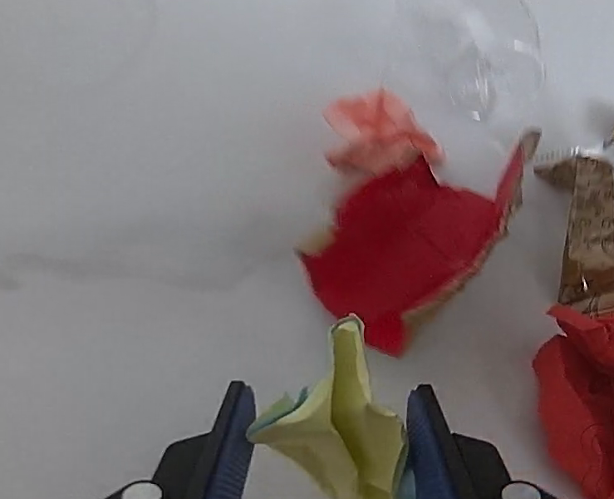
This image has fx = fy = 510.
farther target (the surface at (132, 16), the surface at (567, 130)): The surface at (132, 16).
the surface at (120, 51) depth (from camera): 28.9 cm.
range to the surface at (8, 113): 25.9 cm.
